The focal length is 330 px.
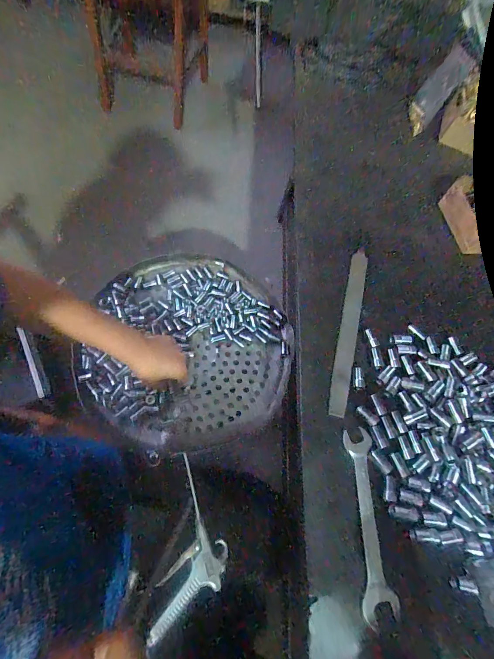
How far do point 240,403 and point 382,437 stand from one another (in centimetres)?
27.5

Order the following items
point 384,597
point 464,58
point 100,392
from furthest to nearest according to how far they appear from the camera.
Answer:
point 464,58, point 100,392, point 384,597

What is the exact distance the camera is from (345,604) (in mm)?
323

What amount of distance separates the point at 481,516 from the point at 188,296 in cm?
55.3

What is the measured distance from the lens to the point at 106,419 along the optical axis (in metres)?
0.540

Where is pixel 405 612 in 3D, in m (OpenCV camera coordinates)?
(0.152, 0.271, 0.318)

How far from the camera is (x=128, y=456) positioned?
17.97 inches

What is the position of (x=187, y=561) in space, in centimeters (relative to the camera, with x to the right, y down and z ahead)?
(-7.5, 29.5, 42.0)

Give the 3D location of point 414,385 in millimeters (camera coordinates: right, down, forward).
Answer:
(210, 69, 414)

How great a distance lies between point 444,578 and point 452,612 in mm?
26

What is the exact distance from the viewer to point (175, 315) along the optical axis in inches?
25.78

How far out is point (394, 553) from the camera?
341 mm

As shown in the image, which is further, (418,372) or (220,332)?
(220,332)

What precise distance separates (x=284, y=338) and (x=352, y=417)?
0.920 feet

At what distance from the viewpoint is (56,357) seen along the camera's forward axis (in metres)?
0.559

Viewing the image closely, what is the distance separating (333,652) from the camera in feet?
1.013

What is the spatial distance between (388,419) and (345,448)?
0.063 metres

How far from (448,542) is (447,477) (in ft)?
0.209

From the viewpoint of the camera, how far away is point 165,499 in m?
0.444

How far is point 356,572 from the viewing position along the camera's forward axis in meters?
0.336

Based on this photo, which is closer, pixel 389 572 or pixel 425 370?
pixel 389 572

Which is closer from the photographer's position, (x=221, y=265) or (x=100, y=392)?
(x=100, y=392)

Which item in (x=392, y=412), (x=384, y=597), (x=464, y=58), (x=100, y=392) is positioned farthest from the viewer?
(x=464, y=58)
